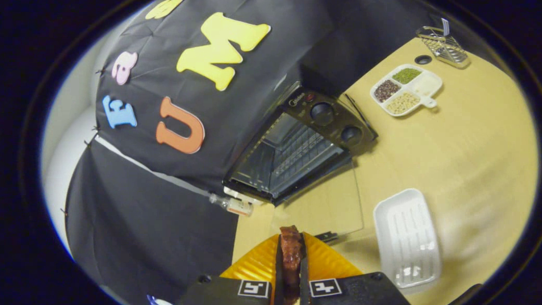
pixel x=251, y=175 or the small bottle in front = pixel x=251, y=175
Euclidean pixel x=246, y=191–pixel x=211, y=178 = 56.5 centimeters
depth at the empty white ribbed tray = 13.2 centimeters
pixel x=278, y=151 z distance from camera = 58.5 centimeters
